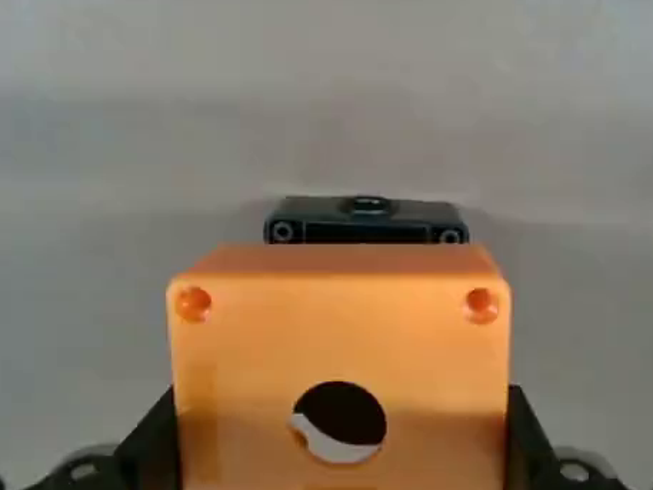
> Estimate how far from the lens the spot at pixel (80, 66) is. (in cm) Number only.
21
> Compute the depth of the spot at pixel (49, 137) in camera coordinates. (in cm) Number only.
22
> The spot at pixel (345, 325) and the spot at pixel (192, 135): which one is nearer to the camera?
spot at pixel (345, 325)
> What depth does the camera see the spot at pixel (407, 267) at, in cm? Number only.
13
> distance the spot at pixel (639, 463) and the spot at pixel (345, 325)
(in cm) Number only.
19
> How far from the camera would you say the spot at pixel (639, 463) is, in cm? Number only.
24
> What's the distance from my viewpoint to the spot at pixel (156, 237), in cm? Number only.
23
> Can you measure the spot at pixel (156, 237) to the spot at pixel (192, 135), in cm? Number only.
4
